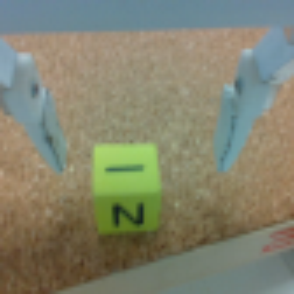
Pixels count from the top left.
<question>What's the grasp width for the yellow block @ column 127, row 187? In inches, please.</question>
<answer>roughly 1.2 in</answer>
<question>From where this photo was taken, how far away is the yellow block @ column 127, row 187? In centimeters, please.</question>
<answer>I'd estimate 18.6 cm.</answer>
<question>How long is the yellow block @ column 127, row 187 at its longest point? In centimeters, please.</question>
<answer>About 4.9 cm.</answer>
